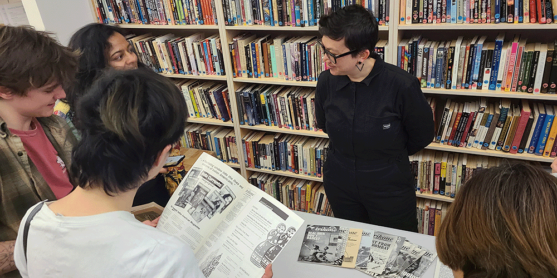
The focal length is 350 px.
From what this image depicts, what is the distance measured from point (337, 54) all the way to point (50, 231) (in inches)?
44.1

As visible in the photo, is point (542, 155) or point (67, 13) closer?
point (542, 155)

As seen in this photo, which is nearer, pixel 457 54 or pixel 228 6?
pixel 457 54

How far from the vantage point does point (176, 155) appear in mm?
2467

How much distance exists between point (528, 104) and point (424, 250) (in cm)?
115

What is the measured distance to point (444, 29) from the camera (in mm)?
1793

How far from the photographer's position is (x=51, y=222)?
28.5 inches

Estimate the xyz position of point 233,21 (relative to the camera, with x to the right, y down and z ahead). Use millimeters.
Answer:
(-280, -726, 2148)

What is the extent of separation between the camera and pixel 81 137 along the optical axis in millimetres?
762

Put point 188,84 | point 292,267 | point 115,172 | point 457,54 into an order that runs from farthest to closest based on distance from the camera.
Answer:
point 188,84 > point 457,54 > point 292,267 > point 115,172

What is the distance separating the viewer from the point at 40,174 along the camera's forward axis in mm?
1171

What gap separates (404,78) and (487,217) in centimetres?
88

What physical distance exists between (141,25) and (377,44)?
157cm

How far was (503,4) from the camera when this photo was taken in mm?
1603

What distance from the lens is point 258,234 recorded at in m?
1.00

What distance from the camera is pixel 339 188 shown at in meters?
1.68

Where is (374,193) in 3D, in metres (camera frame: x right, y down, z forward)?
(0.44, 0.25, 1.59)

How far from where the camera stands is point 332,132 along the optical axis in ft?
5.13

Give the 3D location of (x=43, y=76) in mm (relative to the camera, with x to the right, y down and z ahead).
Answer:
(-679, -181, 1008)

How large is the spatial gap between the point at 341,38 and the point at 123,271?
1.10 m

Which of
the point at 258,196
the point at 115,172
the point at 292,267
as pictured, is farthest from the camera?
the point at 292,267

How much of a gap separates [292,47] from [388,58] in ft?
1.82

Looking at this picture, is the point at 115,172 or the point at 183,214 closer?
the point at 115,172
